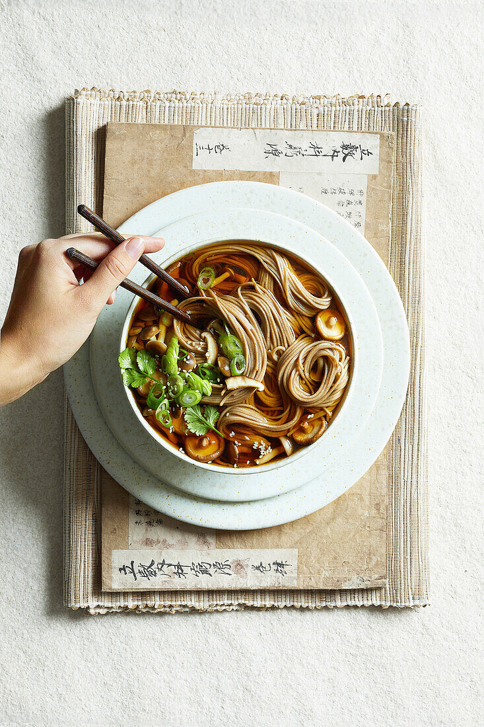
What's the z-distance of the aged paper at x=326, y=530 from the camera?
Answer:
approximately 64.5 cm
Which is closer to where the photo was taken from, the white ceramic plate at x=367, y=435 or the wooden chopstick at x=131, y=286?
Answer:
the wooden chopstick
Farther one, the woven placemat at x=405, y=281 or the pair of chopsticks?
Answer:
the woven placemat
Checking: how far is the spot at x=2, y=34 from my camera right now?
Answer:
approximately 68.0 cm
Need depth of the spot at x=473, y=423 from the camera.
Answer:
approximately 68.3 cm
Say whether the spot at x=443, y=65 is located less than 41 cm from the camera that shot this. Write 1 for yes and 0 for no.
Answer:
0
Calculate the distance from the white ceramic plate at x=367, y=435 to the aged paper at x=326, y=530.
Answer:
approximately 9.8 cm
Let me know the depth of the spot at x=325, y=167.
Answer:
approximately 64.2 cm
